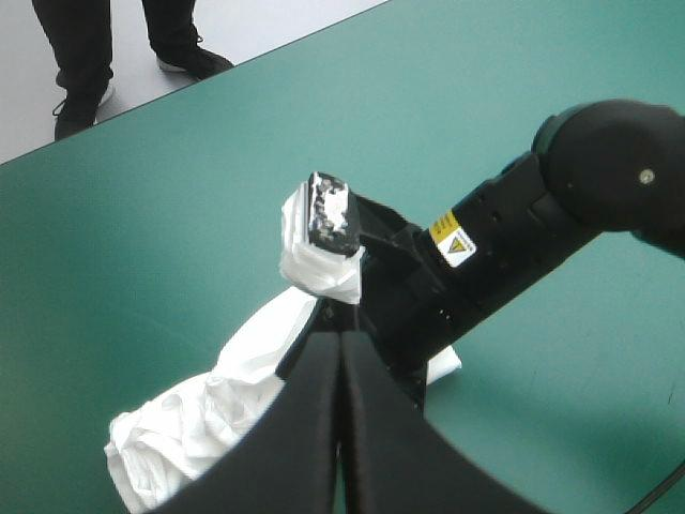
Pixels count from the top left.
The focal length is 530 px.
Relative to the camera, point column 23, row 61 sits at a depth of 164.3cm.
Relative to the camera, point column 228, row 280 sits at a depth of 48.6cm.
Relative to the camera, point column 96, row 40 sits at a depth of 126.0cm.
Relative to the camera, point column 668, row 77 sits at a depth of 59.9cm.
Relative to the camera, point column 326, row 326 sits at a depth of 26.8cm.
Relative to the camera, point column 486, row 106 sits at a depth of 57.9cm.
